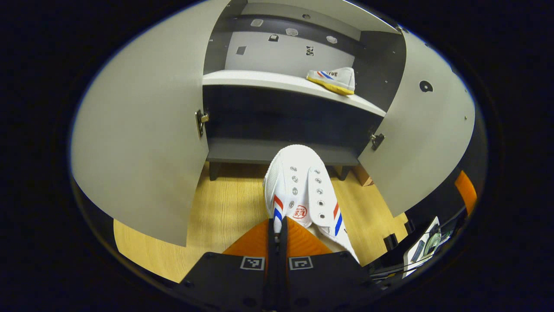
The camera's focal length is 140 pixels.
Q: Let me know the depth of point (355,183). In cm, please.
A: 41.0 centimeters.
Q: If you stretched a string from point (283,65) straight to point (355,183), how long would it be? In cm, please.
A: 51.9 centimeters.
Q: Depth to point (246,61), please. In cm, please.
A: 34.5 centimeters.
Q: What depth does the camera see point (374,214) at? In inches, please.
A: 12.5 inches.
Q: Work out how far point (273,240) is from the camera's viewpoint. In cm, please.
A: 8.4 centimeters.
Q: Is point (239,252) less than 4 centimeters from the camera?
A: No.
